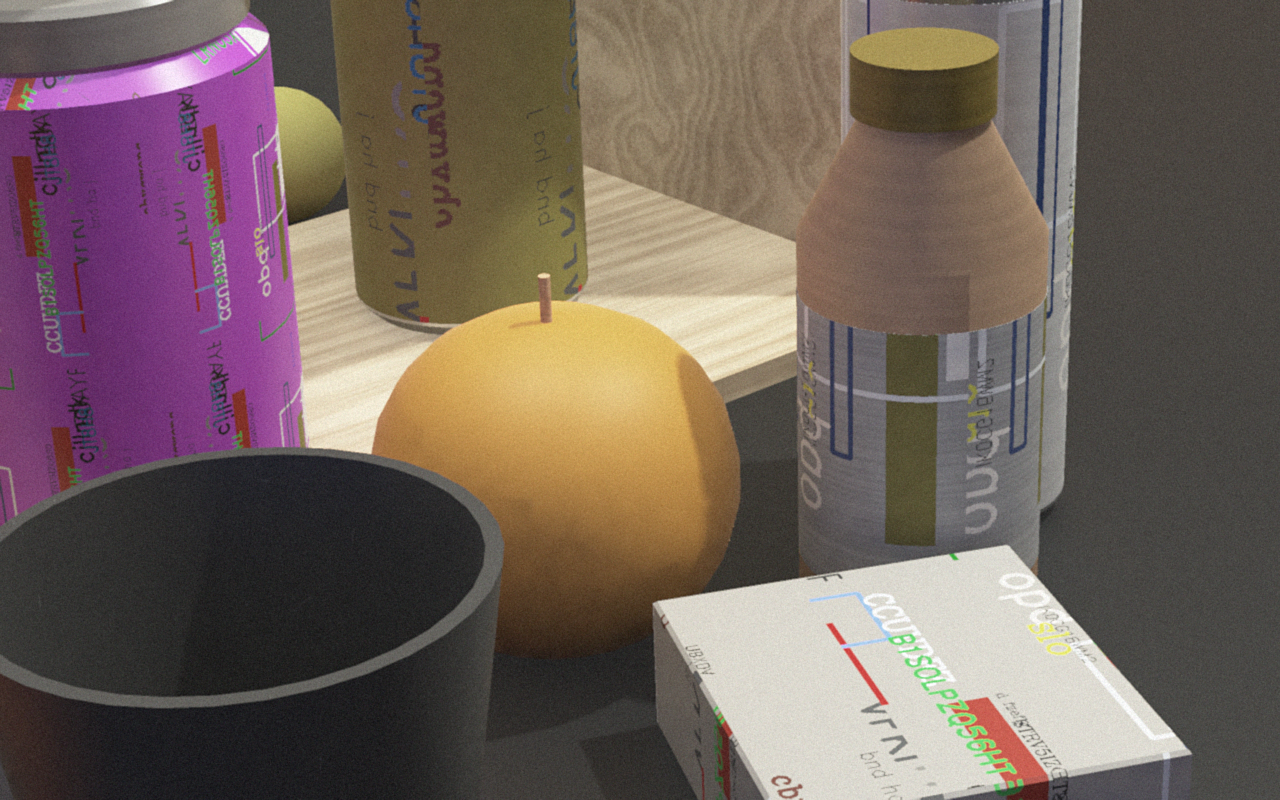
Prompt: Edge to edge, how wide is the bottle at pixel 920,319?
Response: 5.1 centimetres

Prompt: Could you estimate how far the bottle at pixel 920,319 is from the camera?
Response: 50.3 centimetres

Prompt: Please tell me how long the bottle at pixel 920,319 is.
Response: 11.0 centimetres

